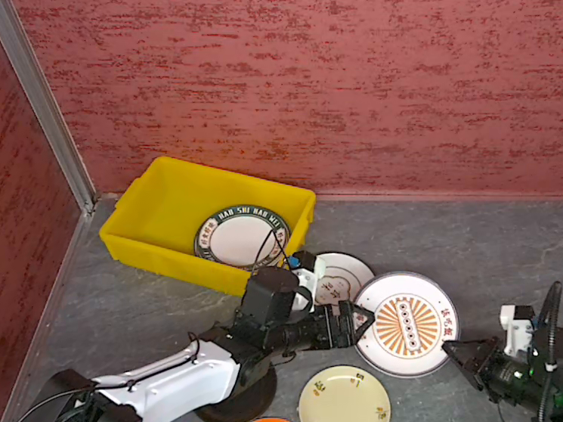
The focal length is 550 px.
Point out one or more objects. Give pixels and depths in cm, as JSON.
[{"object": "cream yellow plate", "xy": [344, 408], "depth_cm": 91.7}]
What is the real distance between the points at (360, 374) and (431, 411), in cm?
13.5
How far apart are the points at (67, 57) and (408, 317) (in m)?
0.781
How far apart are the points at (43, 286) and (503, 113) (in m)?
1.002
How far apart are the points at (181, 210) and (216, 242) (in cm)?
13.3
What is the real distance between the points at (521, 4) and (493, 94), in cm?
18.1
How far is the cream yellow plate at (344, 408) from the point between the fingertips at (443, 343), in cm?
20.0
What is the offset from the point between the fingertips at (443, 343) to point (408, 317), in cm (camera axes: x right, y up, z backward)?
-5.3, 4.0, -2.5
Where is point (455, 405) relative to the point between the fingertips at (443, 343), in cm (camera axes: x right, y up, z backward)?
3.0, -11.4, -5.1
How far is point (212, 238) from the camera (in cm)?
112.9
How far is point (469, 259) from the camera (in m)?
1.146
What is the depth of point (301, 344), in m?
0.773
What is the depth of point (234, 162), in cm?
120.7
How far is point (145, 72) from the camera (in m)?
1.034
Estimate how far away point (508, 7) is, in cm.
93.6
